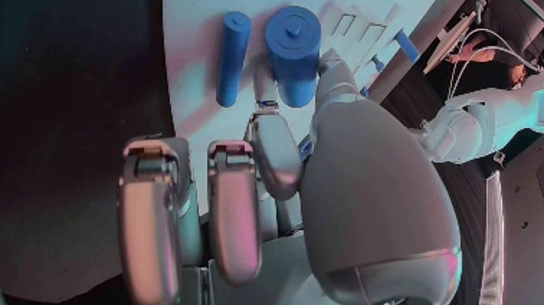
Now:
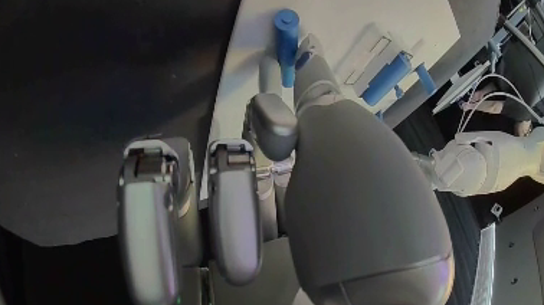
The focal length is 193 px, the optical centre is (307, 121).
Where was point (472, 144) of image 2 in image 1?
[465, 108]
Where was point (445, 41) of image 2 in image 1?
[423, 0]
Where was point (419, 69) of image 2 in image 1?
[398, 37]
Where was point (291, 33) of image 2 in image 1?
moved
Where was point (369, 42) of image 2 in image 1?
[329, 24]
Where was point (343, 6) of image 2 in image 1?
out of view
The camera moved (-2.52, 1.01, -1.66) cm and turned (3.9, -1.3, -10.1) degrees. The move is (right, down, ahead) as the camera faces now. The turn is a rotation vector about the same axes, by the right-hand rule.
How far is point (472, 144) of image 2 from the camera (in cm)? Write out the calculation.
In image 1: (465, 108)
Lens distortion: too large to triangulate
Estimated depth ≈ 32.7 cm
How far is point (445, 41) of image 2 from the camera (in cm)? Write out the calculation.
In image 1: (423, 0)
Lens distortion: too large to triangulate
Estimated depth ≈ 27.1 cm
